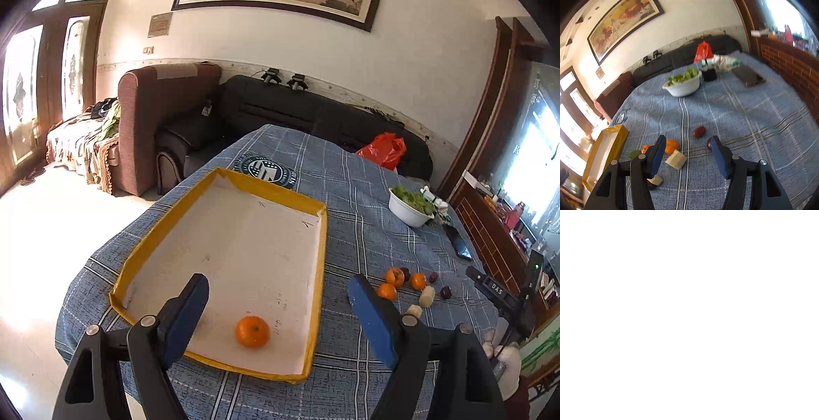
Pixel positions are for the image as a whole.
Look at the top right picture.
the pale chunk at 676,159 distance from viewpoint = 17.2 cm.
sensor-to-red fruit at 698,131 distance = 21.5 cm.
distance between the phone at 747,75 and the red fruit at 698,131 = 26.5 cm.
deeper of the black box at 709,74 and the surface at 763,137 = The black box at 709,74.
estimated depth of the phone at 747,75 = 29.0 cm.
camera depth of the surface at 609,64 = 150.0 cm.
